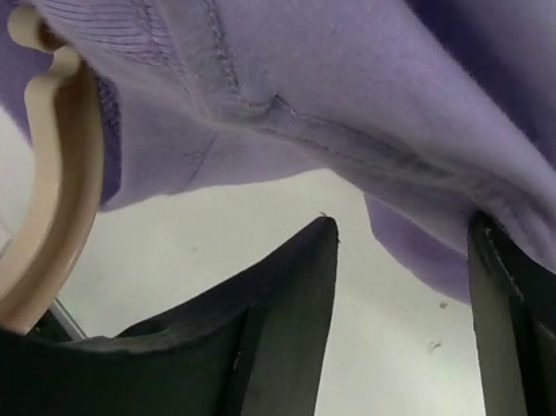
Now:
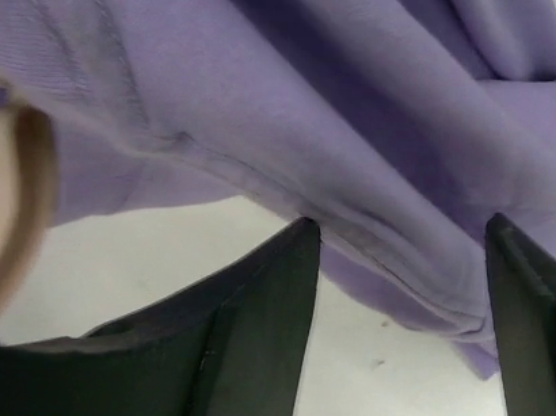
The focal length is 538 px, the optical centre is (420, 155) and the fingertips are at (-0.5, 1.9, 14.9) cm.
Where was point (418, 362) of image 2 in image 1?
[469, 344]
